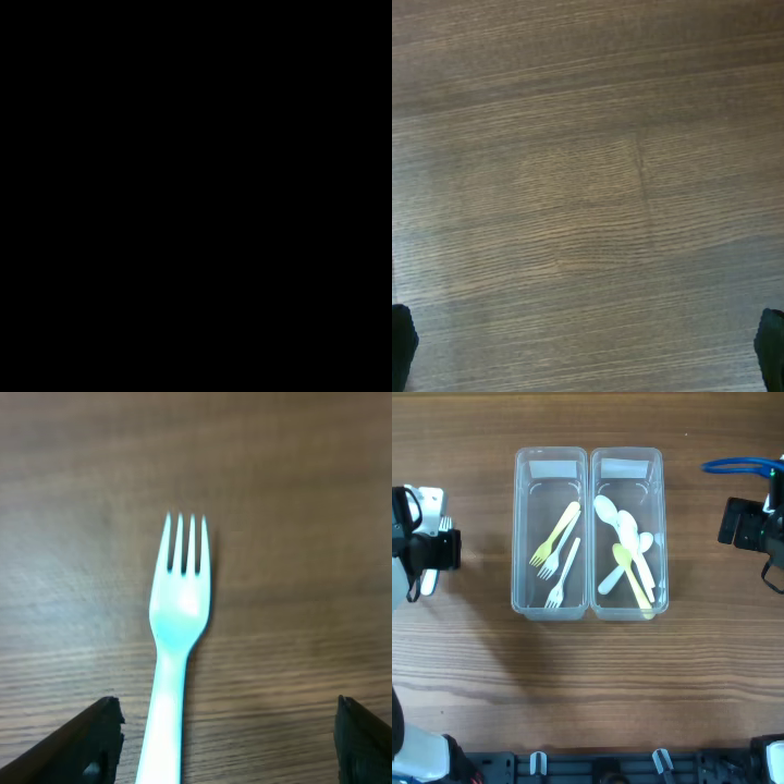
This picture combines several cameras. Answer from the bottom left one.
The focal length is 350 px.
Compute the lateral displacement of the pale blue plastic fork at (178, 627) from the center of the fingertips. 2.2 centimeters to the left.
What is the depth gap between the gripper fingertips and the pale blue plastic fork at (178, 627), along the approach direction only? 5.8 centimeters.
